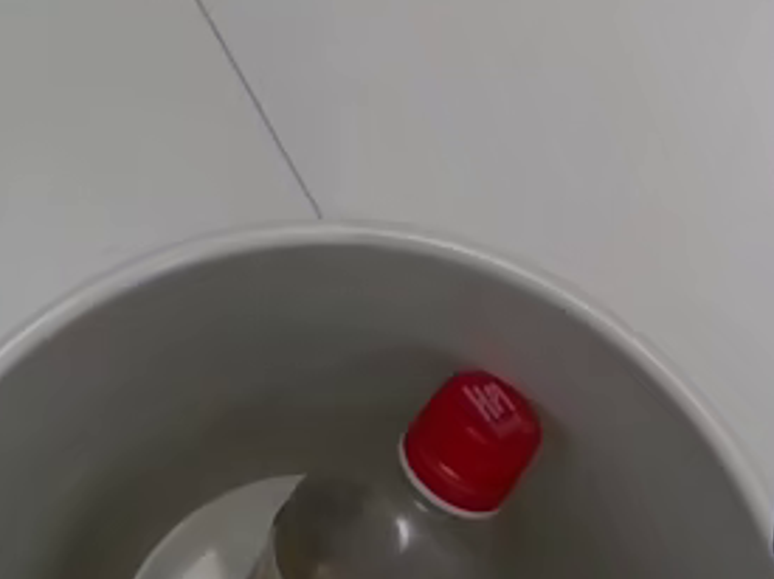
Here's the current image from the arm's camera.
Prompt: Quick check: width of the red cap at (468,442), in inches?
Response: approx. 1.2 inches

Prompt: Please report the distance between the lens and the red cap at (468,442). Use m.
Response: approx. 0.291 metres

